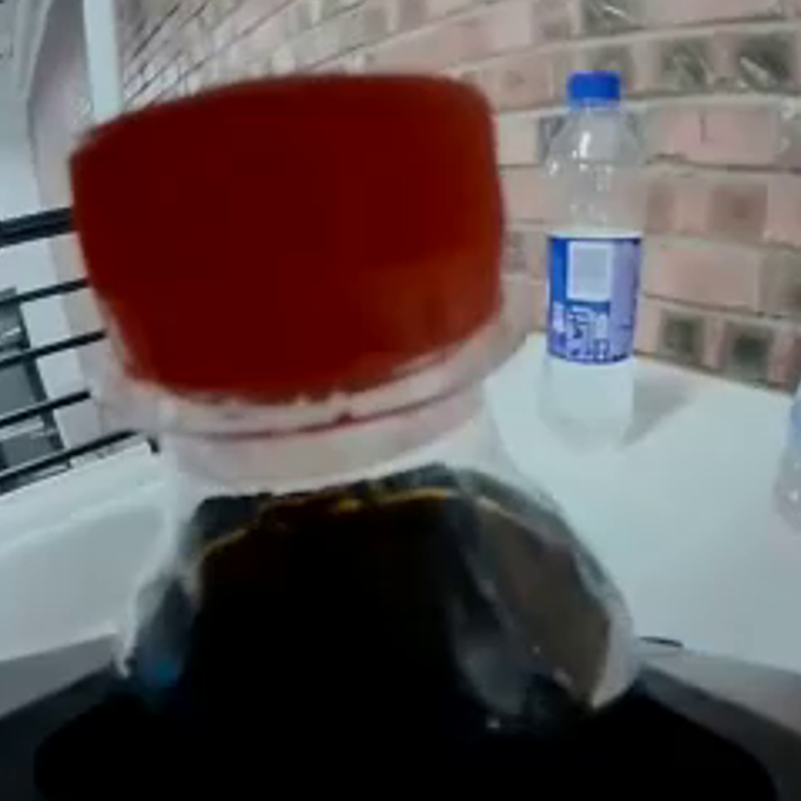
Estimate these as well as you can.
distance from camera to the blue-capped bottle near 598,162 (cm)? 26.6
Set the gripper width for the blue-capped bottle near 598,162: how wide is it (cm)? 5.4
